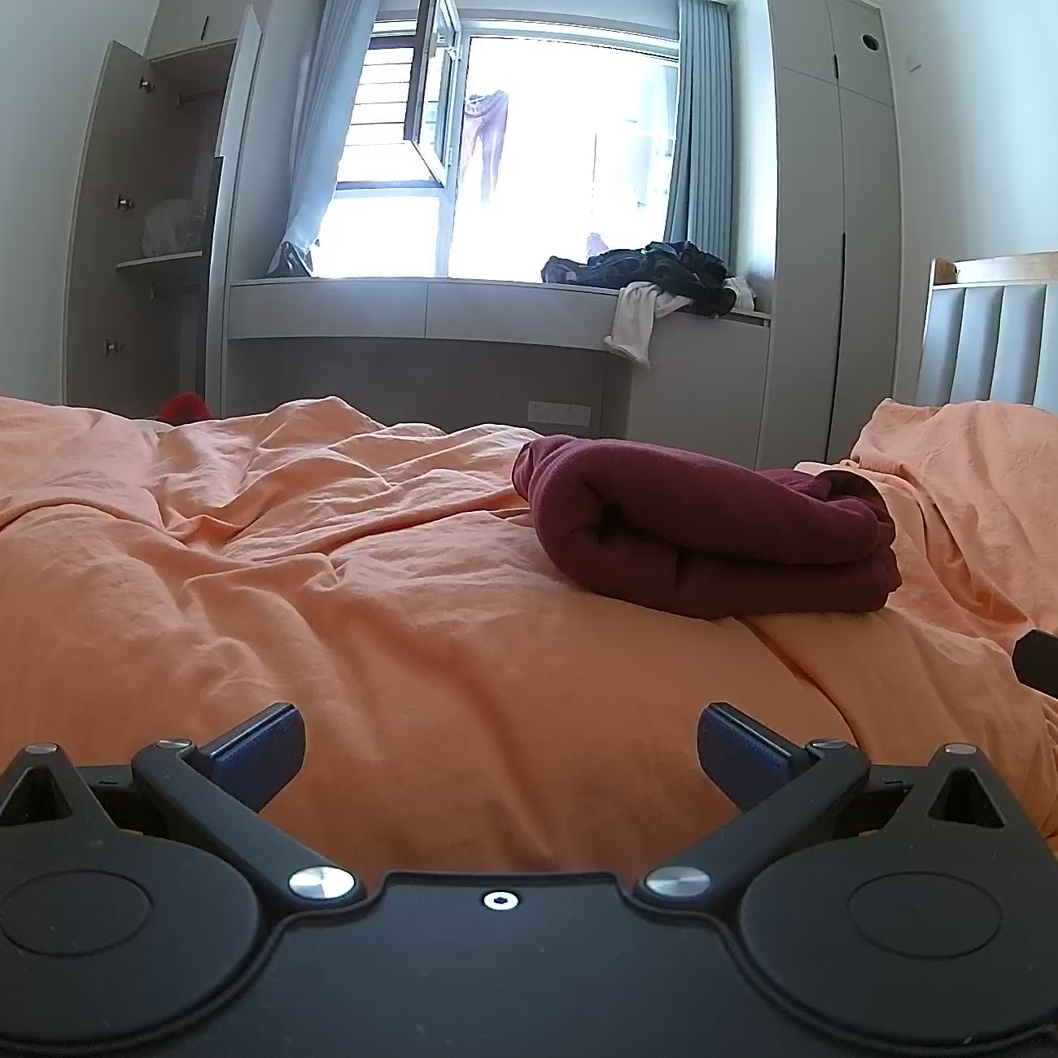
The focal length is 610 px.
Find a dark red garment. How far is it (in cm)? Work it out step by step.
Pixel: (690, 534)
Opposite edges: (694, 616), (716, 459)
Size in the image = √((716 − 694)² + (616 − 459)²) = 159 px
True size ≈ 7.4 cm
Depth = focal length × true size ÷ size in the image = 610 × 7.4 ÷ 159 = 28.4 cm
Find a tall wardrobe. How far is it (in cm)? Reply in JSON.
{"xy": [835, 306], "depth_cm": 175.1}
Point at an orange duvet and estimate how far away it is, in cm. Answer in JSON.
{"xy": [93, 582], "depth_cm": 22.8}
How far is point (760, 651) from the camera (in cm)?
26.9
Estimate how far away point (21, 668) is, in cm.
19.2
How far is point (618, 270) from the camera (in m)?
1.784
